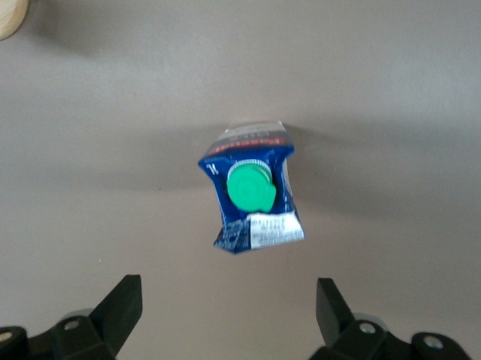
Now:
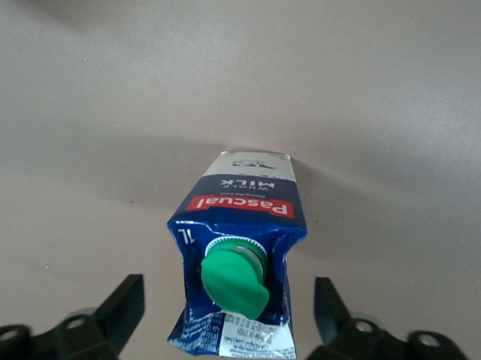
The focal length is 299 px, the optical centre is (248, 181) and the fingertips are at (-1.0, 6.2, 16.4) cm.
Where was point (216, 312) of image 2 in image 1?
[243, 219]
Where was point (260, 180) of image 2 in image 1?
[258, 133]
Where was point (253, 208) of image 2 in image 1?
[255, 144]
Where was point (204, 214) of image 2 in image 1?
[221, 153]
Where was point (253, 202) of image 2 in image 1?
[254, 142]
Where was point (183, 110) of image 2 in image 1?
[187, 103]
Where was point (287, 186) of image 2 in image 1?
[279, 133]
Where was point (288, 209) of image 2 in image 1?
[280, 140]
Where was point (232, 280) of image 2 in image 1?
[249, 188]
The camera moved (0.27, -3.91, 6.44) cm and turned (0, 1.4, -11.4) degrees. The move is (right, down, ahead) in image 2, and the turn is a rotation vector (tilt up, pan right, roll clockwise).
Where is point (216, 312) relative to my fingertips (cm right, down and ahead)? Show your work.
Same point in image 1: (243, 219)
Lens distortion: small
Corrected for the turn = (243, 219) rotated by (0, -1.4, 11.4) degrees = (228, 217)
Parallax in y = 217 - 312 = -95 px
Pixels from centre = 217 - 181 = 36 px
Depth = (focal length * move down - pixels from centre * move ahead) / parallax = (299 * (-3.91) - 36 * 6.44) / (-95) = (-1169.09 - 231.84) / (-95) = -1400.93 / (-95) = 14.7 cm
Right of the camera = (x - centre x) * depth / focal length = (216 - 248) * 14.7 / 299 = -1.6 cm
Down from the camera = (y - centre y) * depth / focal length = (312 - 181) * 14.7 / 299 = 6.4 cm
From the fingertips = (right, down, depth) - fingertips = (-1.6, 6.4, 14.7) - (-1.0, 6.2, 16.4) = (-0.6, 0.2, -1.7) cm
Is that point where the fingertips would close? yes
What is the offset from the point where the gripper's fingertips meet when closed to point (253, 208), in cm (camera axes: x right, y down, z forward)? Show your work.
Same point in image 1: (255, 144)
Lens distortion: small
Corrected for the turn = (255, 144) rotated by (0, -1.4, 11.4) degrees = (255, 145)
Parallax in y = 145 - 208 = -63 px
Pixels from centre = 145 - 181 = -36 px
Depth = (focal length * move down - pixels from centre * move ahead) / parallax = (299 * (-3.91) - (-36) * 6.44) / (-63) = (-1169.09 - (-231.84)) / (-63) = -937.25 / (-63) = 14.9 cm
Right of the camera = (x - centre x) * depth / focal length = (253 - 248) * 14.9 / 299 = 0.2 cm
Down from the camera = (y - centre y) * depth / focal length = (208 - 181) * 14.9 / 299 = 1.3 cm
From the fingertips = (right, down, depth) - fingertips = (0.2, 1.3, 14.9) - (-1.0, 6.2, 16.4) = (1.2, -4.9, -1.5) cm
Is that point where the fingertips would close? no
